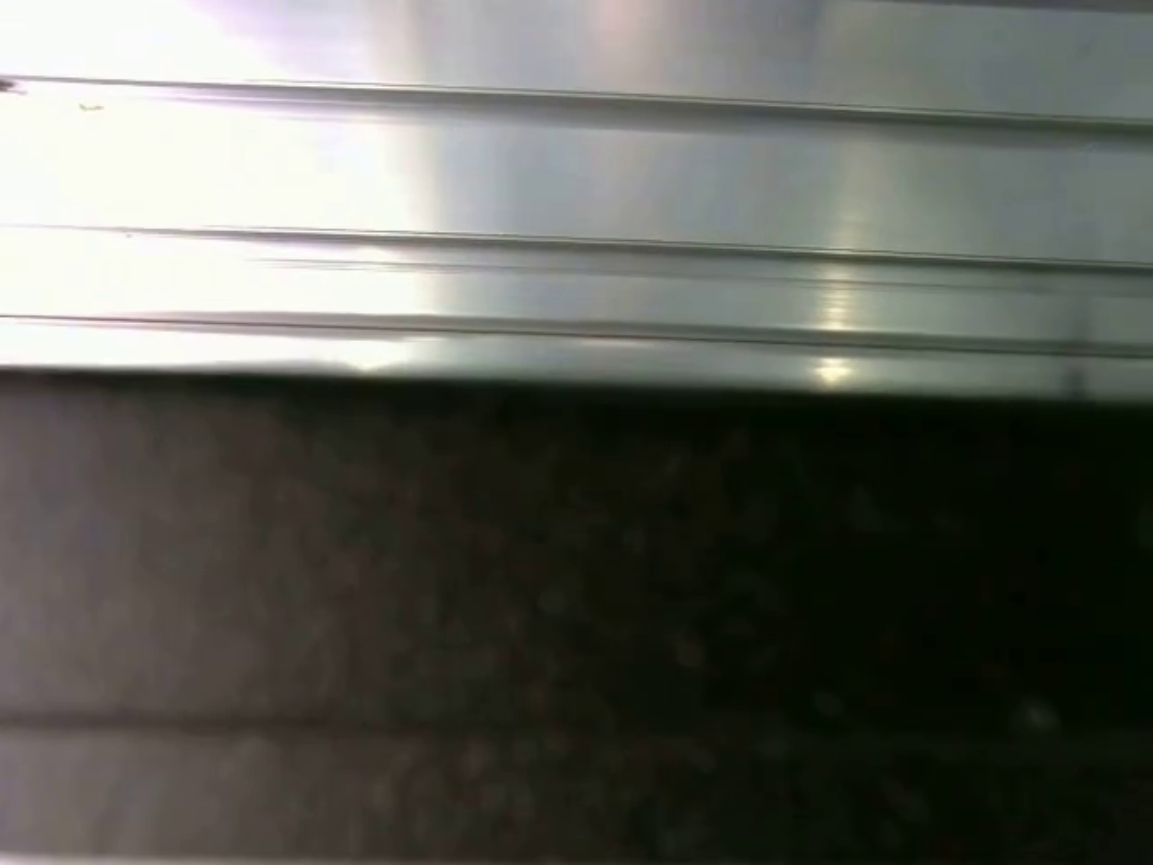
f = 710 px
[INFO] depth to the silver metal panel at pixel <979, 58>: 8 inches.
